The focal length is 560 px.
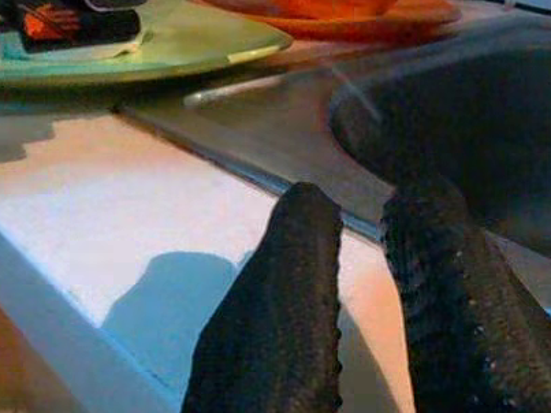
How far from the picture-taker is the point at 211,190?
16.6cm

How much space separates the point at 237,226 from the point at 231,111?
3.51 inches

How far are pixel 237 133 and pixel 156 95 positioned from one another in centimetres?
5.3

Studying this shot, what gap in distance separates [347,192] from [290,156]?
0.107 ft

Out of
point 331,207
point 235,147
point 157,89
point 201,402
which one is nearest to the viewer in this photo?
point 201,402

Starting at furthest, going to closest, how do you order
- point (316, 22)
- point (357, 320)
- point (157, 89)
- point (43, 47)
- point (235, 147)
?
1. point (316, 22)
2. point (157, 89)
3. point (235, 147)
4. point (43, 47)
5. point (357, 320)

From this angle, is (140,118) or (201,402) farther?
(140,118)

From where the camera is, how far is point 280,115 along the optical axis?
0.224 metres

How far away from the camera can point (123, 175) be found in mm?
173

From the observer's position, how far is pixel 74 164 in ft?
0.591

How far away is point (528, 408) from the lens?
2.19 inches

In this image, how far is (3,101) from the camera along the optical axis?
22.9 centimetres

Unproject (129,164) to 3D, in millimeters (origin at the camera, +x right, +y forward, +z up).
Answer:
(-46, 180, 14)

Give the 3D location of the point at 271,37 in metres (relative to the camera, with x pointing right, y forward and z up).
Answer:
(-0.002, 0.282, 0.088)

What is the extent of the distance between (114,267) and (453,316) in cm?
8.8

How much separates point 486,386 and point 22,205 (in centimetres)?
13.6

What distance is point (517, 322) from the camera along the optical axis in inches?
2.49

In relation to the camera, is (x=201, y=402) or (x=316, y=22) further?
(x=316, y=22)

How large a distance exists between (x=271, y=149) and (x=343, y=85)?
0.095m

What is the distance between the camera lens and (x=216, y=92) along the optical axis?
0.801 ft

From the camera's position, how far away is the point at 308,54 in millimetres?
313

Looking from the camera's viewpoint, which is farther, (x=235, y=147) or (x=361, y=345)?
(x=235, y=147)

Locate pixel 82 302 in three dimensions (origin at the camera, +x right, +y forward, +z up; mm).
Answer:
(-40, 122, -20)
